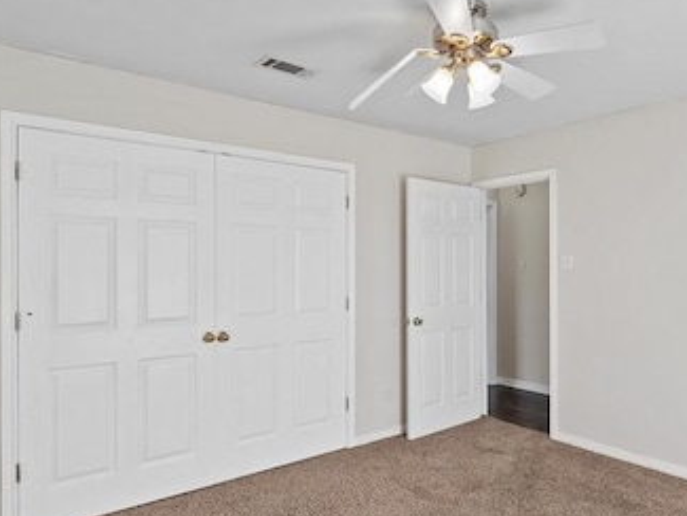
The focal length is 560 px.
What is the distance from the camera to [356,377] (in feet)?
13.4

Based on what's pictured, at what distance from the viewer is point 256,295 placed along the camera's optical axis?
12.3 ft

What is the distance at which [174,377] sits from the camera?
348cm

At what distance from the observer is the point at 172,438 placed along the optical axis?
346cm

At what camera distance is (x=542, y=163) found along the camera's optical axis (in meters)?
3.98

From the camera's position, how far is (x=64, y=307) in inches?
126

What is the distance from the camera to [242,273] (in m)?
3.69

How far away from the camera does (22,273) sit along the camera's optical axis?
3.12m

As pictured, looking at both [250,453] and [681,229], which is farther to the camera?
[250,453]

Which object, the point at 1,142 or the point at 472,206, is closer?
the point at 1,142

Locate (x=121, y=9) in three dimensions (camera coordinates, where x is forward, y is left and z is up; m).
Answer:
(2.56, 0.85, 1.01)

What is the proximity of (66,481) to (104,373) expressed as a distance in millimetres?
542

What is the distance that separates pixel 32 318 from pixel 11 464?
69cm

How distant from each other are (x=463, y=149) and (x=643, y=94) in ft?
5.81

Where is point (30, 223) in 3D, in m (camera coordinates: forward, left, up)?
(3.14, 1.44, 0.16)

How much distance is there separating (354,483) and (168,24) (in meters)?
2.57

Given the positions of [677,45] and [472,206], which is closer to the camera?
[677,45]

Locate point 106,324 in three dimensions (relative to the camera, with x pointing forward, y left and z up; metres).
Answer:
(3.30, 1.18, -0.35)

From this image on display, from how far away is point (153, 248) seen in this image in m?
3.41

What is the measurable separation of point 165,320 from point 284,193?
3.43 ft

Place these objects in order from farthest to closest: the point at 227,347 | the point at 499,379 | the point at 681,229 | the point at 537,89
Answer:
the point at 499,379 → the point at 227,347 → the point at 681,229 → the point at 537,89

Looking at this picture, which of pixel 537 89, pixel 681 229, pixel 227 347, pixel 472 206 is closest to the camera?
pixel 537 89

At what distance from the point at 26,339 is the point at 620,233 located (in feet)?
11.0
